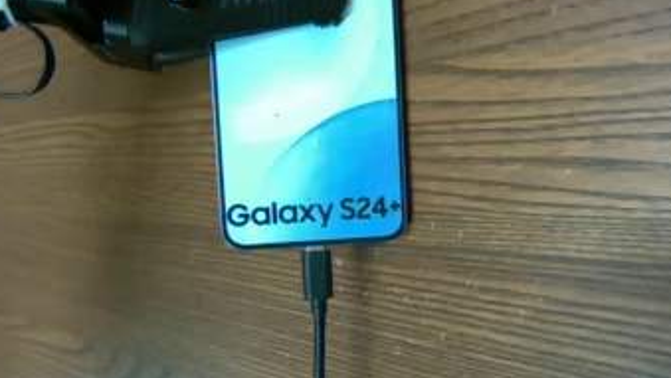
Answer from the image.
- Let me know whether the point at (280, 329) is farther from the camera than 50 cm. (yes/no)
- No
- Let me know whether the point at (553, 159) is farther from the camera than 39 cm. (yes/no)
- No
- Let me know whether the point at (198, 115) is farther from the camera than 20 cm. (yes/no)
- Yes
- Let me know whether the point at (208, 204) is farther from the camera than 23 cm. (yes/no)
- Yes
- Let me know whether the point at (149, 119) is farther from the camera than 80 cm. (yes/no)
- No
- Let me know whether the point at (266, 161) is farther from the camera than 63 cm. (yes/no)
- No
